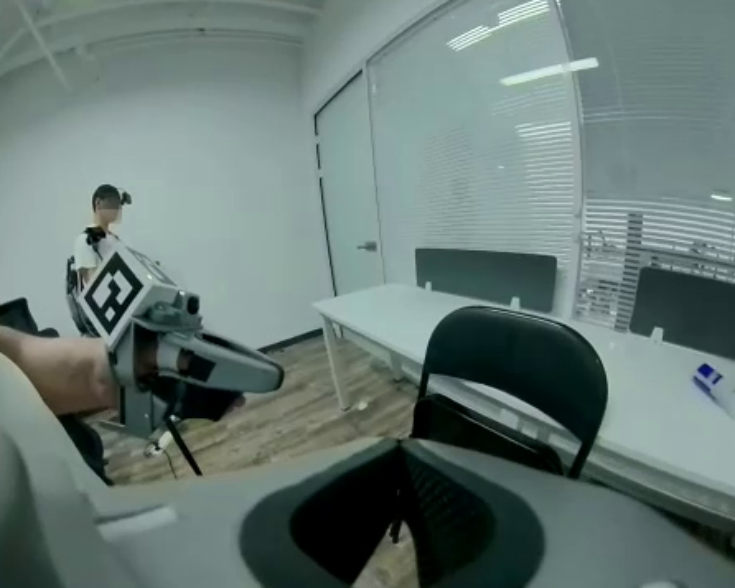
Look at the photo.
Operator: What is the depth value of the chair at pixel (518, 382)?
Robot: about 0.43 m
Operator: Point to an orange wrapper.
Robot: There isn't an orange wrapper in this view.
